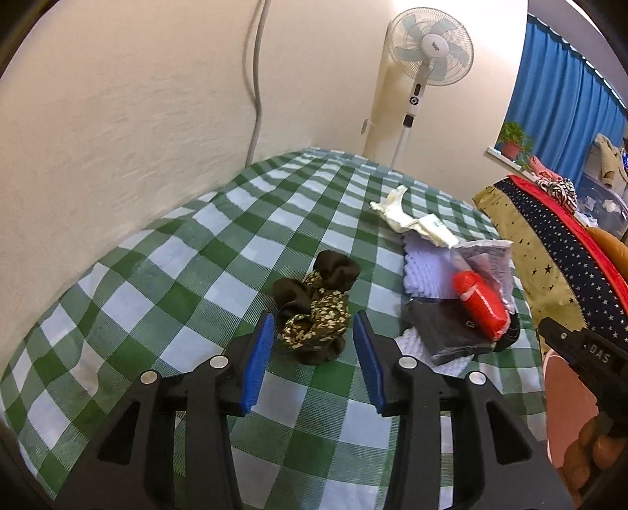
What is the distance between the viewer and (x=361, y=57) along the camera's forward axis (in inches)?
23.30

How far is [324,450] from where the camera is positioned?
0.354 feet

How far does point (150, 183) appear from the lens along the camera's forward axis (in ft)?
0.63

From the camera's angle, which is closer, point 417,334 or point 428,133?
point 417,334

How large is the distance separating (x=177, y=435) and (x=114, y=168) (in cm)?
20.5

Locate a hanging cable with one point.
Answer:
[255,78]

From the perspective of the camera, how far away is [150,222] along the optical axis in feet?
0.70

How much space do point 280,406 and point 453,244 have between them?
25.2 centimetres

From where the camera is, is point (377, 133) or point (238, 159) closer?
point (238, 159)

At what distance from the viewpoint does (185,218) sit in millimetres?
201

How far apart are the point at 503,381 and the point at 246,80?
17.54 inches

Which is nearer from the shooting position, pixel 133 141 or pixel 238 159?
pixel 133 141

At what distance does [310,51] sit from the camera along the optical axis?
329mm

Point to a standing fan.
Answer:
[428, 42]

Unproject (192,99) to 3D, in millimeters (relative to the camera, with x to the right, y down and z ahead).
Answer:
(-125, -163, 188)

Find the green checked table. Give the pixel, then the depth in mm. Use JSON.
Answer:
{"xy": [187, 250], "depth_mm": 180}

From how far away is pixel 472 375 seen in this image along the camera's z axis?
0.06 m

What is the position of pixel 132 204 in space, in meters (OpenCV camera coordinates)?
(-0.175, -0.050, 0.181)

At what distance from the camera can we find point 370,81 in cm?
83.3

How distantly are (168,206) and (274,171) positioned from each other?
175 mm
